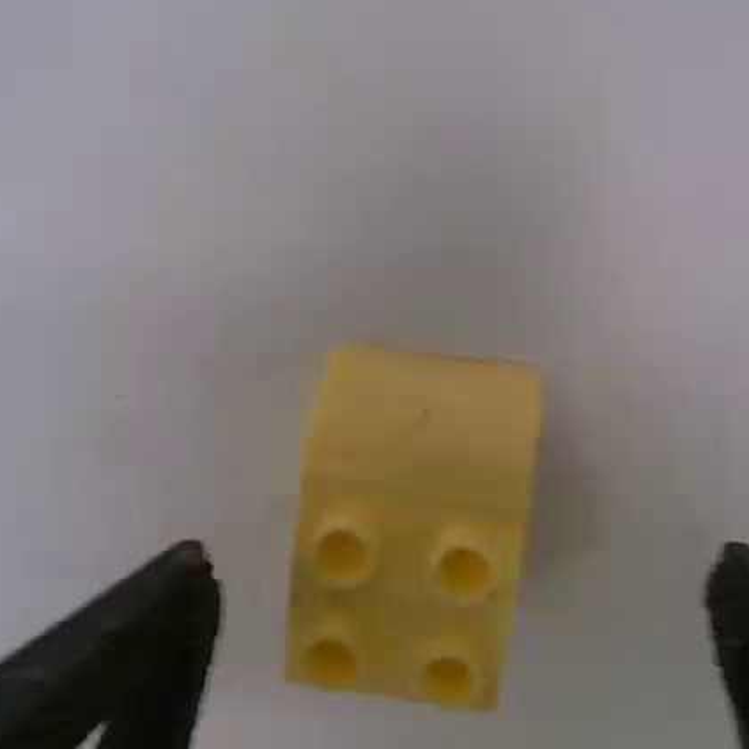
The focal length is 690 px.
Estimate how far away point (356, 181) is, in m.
0.11
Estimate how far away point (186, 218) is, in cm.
11.0
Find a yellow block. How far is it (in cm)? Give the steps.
Position in the image: (415, 501)
Edges: (391, 695), (432, 356)
Apparent span = sqrt((432 - 391)^2 + (695 - 356)^2) = 341 px
Physical span ≈ 4.3 cm
Distance = focal length * physical span / apparent span = 690 * 4.3 / 341 = 8.7 cm
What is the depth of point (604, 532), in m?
0.12
